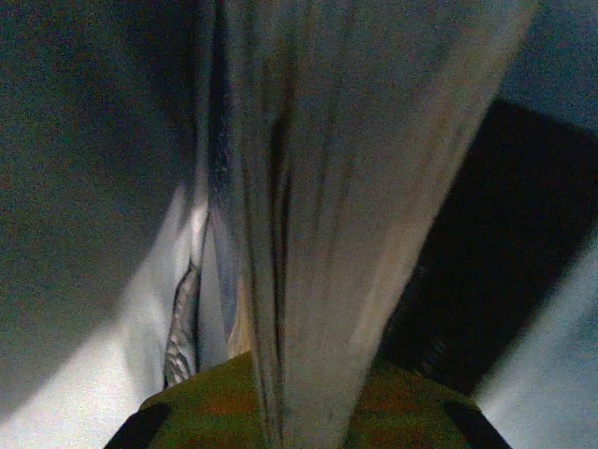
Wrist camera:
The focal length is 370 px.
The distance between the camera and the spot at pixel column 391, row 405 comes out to 6.2 cm.
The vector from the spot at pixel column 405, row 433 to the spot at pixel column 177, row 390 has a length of 4.1 cm.
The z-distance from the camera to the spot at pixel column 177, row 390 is 6.8 cm.
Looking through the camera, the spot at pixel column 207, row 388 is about 6.9 cm away.
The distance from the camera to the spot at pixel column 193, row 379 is 7.2 cm.
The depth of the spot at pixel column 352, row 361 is 6.7 cm.
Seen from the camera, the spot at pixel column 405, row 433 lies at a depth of 5.7 cm.
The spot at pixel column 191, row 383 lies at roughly 7.0 cm from the camera.
